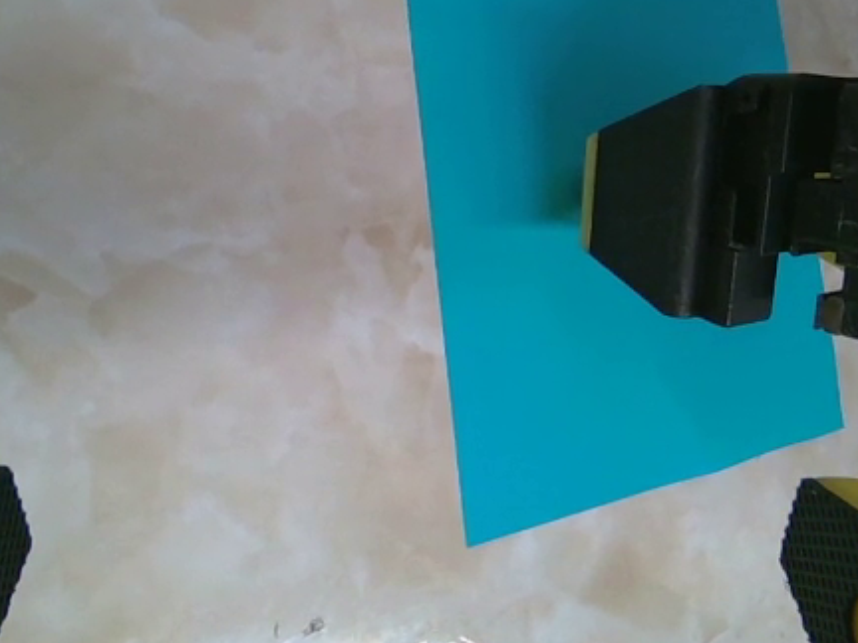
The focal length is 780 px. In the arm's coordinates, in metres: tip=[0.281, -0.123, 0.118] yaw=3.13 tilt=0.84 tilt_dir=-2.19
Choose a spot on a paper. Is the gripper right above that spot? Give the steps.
Paper: pixel (594, 399)
Going straight down, the gripper lands at: (156, 450)
Gap right in the picture ≈ 0.141 m
Gap up in the picture ≈ 0.012 m
Picture right, in the arm's axes = (cos(yaw), sin(yaw)) = (cos(3.13), sin(3.13)) = (-1.000, 0.012)
Picture up, in the arm's axes = (-sin(yaw), cos(yaw)) = (-0.012, -1.000)
Move = gap right * picture right + gap up * picture up = 0.141 * (-1.000, 0.012) + 0.012 * (-0.012, -1.000) = (-0.141, -0.010) m
New position = tip + move = (0.281, -0.123) + (-0.141, -0.010) = (0.140, -0.133) m
Length of the move = sqrt((-0.141)^2 + (-0.010)^2) = 0.141 m
Lined up (within 0.02 m)? 0.141 >= 0.02, so no
